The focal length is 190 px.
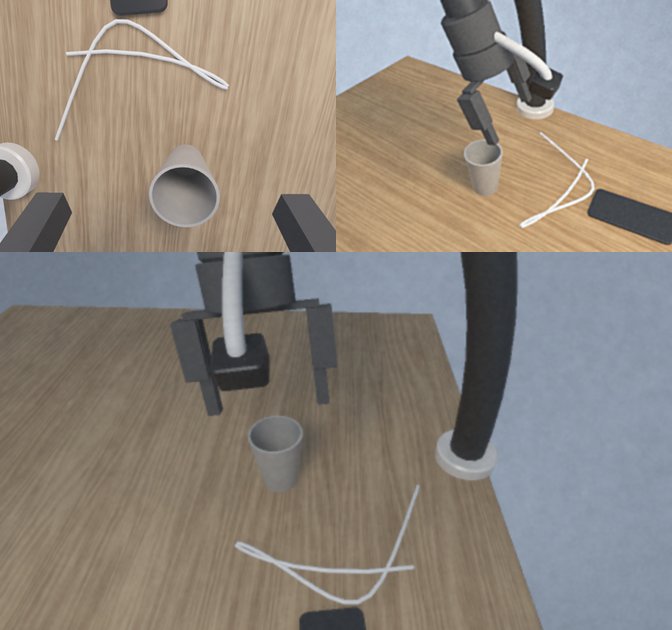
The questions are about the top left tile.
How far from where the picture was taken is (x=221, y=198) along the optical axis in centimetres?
28.3

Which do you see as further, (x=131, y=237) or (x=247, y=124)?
(x=131, y=237)

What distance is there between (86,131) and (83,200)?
4.66 inches

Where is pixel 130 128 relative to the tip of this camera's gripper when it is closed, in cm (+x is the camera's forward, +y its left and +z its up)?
(18.4, 5.5, 3.3)

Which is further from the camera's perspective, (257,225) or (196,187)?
(257,225)

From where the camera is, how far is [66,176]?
0.996 feet

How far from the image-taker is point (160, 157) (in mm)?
279

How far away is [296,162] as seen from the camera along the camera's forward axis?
26.0cm

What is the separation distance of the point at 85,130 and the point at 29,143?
97 mm

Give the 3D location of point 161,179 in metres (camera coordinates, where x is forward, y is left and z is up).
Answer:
(0.229, 0.007, -0.064)

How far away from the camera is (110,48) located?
25.2cm

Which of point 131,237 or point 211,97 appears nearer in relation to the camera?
point 211,97

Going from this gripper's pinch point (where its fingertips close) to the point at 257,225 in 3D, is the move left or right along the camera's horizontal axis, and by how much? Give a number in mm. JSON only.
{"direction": "right", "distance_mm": 133}

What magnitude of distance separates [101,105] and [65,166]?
11.7 centimetres

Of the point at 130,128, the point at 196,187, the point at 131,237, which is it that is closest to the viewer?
the point at 196,187

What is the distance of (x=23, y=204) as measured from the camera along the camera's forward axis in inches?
12.84

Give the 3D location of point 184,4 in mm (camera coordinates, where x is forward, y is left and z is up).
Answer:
(231, -20, 146)

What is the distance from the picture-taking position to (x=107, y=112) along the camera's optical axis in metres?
0.272

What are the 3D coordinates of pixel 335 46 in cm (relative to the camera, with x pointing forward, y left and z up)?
(22.4, -19.6, 9.4)

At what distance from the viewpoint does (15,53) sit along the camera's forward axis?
267 millimetres

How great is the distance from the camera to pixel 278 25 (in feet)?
0.739

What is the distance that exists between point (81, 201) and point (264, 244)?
0.294 meters

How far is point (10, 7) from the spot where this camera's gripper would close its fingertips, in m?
0.330

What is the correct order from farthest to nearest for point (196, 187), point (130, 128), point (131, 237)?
1. point (131, 237)
2. point (130, 128)
3. point (196, 187)

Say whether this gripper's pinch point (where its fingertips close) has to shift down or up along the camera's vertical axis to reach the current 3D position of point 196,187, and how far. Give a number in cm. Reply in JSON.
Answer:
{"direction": "down", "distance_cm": 4.2}

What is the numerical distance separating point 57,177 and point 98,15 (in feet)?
0.811

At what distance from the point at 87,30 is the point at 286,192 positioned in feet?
1.151
